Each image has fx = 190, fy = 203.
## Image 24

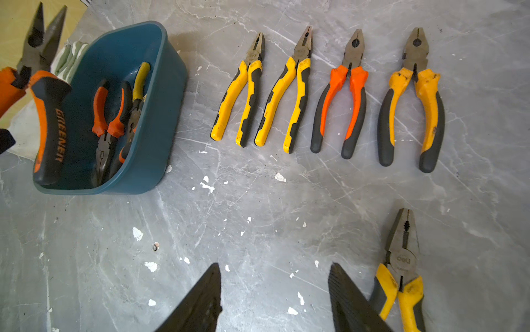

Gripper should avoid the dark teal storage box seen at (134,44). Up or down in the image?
down
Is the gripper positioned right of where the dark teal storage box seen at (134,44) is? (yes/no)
yes
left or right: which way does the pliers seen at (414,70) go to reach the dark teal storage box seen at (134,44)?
left
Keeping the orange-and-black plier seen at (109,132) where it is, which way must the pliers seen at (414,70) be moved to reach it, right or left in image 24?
left
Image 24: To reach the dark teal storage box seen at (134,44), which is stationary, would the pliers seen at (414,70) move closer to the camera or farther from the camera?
farther
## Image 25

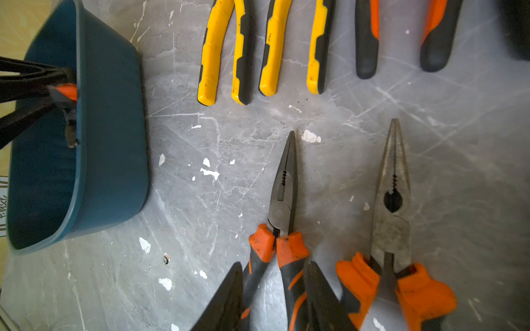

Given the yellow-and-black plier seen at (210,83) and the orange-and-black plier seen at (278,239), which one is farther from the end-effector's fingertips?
the yellow-and-black plier
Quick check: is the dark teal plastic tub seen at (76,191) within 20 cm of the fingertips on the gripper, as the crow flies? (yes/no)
yes
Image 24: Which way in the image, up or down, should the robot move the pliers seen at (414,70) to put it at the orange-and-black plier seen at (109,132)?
down
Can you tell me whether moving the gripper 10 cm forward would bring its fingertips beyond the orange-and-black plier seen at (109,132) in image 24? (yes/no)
no
